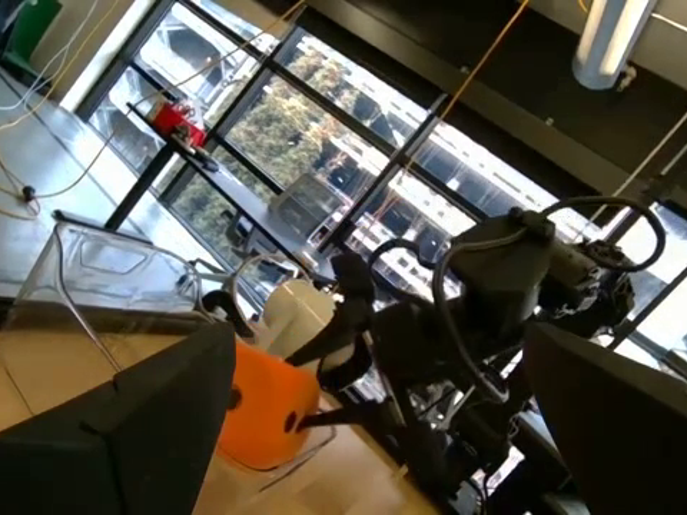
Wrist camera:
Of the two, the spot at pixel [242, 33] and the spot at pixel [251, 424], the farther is the spot at pixel [242, 33].
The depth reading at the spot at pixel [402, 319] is 0.357 metres.
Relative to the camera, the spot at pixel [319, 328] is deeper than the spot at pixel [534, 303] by 0.290 metres.
